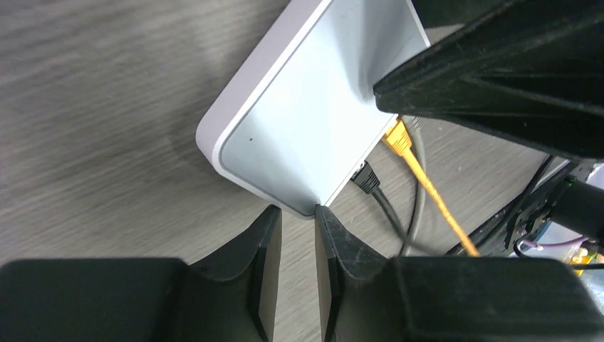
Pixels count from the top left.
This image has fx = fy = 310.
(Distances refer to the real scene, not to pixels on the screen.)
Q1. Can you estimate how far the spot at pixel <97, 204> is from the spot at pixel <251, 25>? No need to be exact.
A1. The distance is about 0.09 meters.

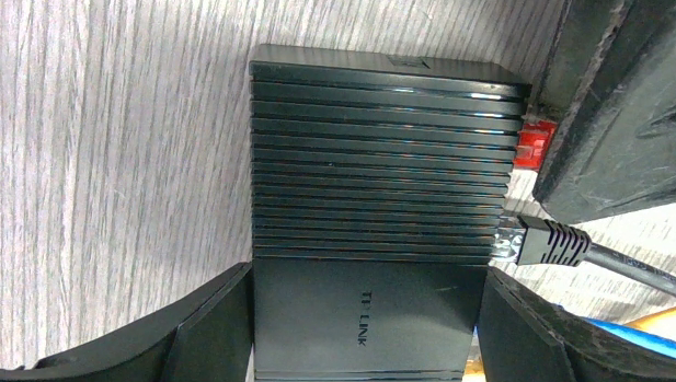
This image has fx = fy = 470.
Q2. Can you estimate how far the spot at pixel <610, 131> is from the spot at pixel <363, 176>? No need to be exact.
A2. The distance is about 0.06 meters.

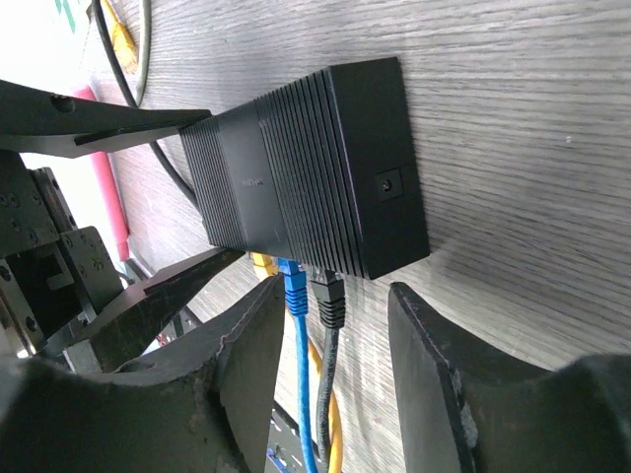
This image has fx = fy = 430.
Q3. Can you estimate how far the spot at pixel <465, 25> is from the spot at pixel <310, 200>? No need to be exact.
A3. The distance is about 0.07 meters.

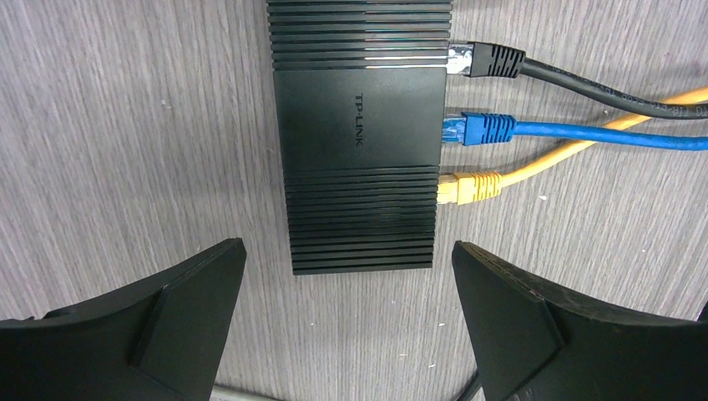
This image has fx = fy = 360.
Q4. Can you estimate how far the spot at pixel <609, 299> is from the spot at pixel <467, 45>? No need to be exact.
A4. The distance is about 0.19 meters.

